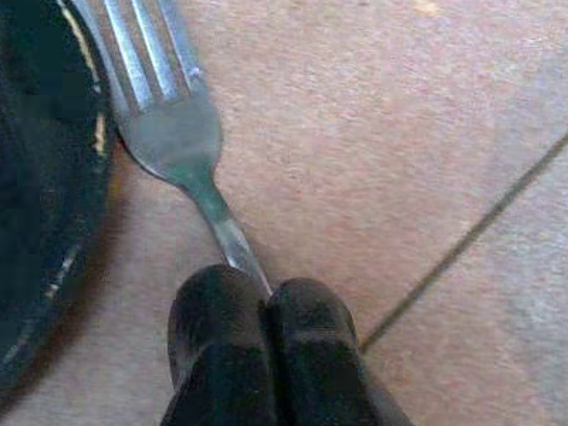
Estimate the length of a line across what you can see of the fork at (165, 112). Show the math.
Physical size: about 2.4 cm
Endpoints: (120, 130), (211, 95)
Size in pixels = sqrt((211 - 120)^2 + (130 - 95)^2) = 97 px
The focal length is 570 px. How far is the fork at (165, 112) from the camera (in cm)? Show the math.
Depth = focal length * physical size / size in pixels = 570 * 2.4 / 97 = 14.1 cm
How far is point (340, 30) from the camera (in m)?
0.15
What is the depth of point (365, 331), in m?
0.12
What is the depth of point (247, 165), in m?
0.13
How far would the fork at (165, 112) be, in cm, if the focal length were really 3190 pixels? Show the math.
Depth = focal length * physical size / size in pixels = 3190 * 2.4 / 97 = 78.9 cm
